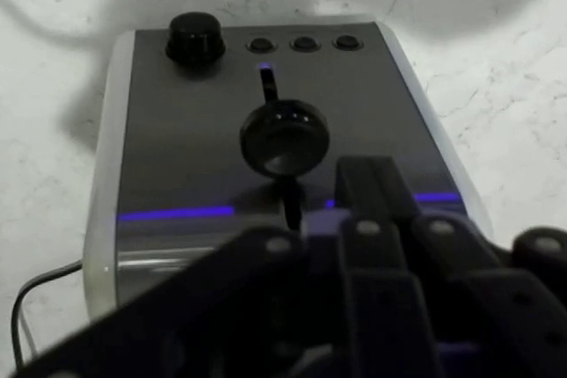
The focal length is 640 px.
Q: How wide is the dial seen at (196, 39), for grasping purposes, in centimeters?
A: roughly 2.7cm
Q: Now find how far the buttons seen at (305, 44) is from the dial seen at (196, 39). [centimeters]
A: roughly 5.8cm
